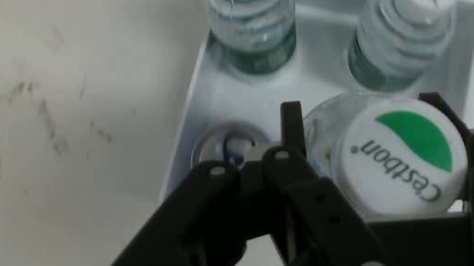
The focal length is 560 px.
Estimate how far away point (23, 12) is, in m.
0.51
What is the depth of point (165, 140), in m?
0.47
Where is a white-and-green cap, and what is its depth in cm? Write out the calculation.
Location: (399, 156)
Endpoints: (332, 161), (465, 152)
Span in the image = sqrt((465 - 332)^2 + (161 - 152)^2) = 133 px
Real span ≈ 3.4 cm
Depth = focal length * real span / span in the image = 560 * 3.4 / 133 = 14.3 cm
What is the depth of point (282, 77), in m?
0.48
